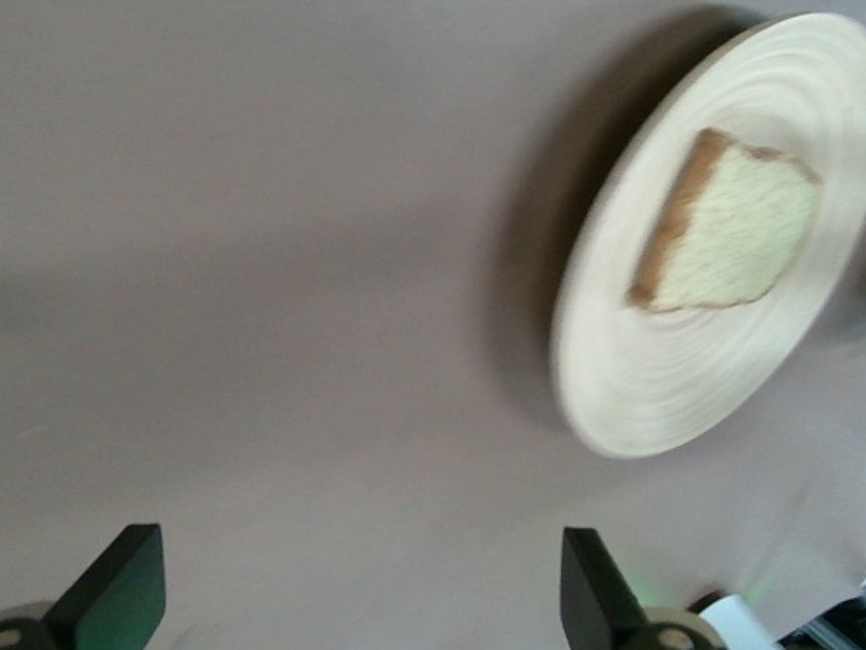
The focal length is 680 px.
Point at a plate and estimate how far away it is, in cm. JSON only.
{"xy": [645, 382], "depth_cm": 47.5}
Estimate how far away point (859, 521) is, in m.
1.066
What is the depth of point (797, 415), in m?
0.724
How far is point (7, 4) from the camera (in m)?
0.213
